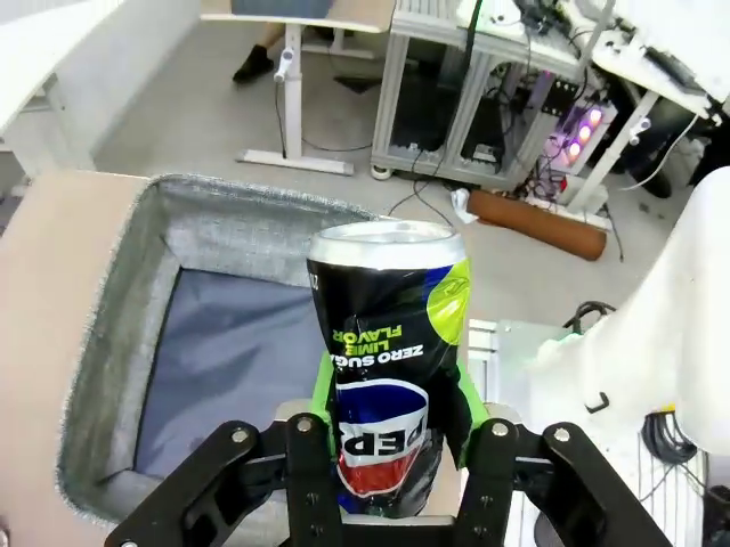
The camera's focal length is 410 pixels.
Q: depth of the can @ (x=388, y=342)
(in centimetres)
A: around 11.4 cm
Q: Work out how far the can @ (x=388, y=342) is from the basket @ (x=228, y=222). (in centimetres)
A: around 29.4 cm
Q: Compared with point (x=236, y=95), is the basket @ (x=228, y=222) farther from the camera?
A: no
Q: Can you tell how far point (x=395, y=117) is from the camera (centimetres)?
A: around 144.5 cm
